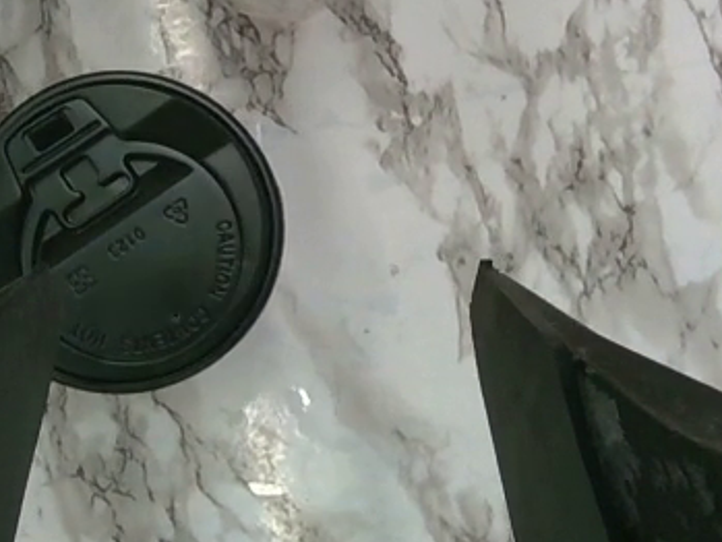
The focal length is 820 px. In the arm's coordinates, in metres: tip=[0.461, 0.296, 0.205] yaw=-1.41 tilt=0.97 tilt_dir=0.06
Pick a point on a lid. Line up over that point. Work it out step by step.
Lid: pixel (121, 181)
Going straight down, the gripper lands at: (235, 287)
Gap right in the picture ~ -0.031 m
Gap up in the picture ~ 0.028 m
Picture right, in the arm's axes = (cos(yaw), sin(yaw)) = (cos(-1.41), sin(-1.41)) = (0.160, -0.987)
Picture up, in the arm's axes = (-sin(yaw), cos(yaw)) = (0.987, 0.160)
Move = gap right * picture right + gap up * picture up = -0.031 * (0.160, -0.987) + 0.028 * (0.987, 0.160) = (0.023, 0.035) m
New position = tip + move = (0.461, 0.296) + (0.023, 0.035) = (0.484, 0.331) m
Distance to move = sqrt(0.023**2 + 0.035**2) = 0.042 m
Lined up before the move (within 0.02 m)? 0.042 >= 0.02, so no
